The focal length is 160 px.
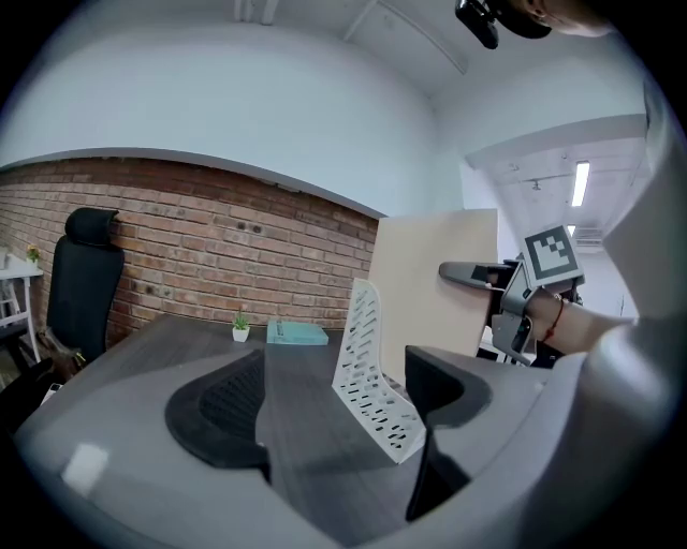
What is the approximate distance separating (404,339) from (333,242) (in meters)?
0.69

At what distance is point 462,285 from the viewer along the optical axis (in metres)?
0.21

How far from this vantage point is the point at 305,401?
32.7cm

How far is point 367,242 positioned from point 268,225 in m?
0.57

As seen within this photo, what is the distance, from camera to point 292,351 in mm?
559

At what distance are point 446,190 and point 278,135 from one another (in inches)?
44.47

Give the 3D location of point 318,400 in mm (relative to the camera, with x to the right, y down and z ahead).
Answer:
(-60, 319, 340)

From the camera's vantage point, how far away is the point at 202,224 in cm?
56.6

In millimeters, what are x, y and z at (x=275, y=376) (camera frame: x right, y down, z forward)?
(-190, 295, 393)

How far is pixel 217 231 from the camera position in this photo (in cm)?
60.0

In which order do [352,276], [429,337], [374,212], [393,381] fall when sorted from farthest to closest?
1. [352,276]
2. [374,212]
3. [393,381]
4. [429,337]

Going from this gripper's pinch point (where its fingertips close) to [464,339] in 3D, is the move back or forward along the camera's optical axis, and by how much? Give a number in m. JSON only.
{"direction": "forward", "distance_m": 0.075}

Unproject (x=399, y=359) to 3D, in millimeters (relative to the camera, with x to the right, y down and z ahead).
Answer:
(85, 130, 216)

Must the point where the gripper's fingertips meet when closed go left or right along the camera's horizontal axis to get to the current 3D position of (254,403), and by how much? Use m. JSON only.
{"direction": "left", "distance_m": 0.052}

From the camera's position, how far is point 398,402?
0.738 feet

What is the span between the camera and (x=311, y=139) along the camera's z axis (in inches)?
25.15

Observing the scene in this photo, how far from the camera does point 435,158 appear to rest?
1092mm

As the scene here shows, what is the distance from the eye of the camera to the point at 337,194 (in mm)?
723

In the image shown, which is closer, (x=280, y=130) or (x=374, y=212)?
(x=280, y=130)

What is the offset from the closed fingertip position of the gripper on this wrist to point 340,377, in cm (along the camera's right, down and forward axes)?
(-1.2, 22.0, 26.7)

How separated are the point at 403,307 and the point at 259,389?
258 mm

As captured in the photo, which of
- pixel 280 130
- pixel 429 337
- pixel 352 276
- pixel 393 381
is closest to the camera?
pixel 429 337

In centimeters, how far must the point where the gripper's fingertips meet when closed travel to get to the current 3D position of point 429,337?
17.8

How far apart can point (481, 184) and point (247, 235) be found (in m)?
2.92

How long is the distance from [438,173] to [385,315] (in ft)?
4.39

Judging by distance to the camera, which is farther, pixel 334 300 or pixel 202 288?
pixel 334 300
